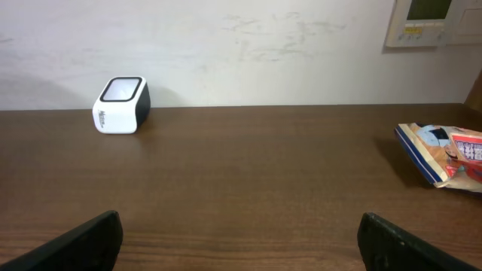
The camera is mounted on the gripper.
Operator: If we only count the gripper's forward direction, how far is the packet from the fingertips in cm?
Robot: 23.8cm
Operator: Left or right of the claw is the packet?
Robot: Right
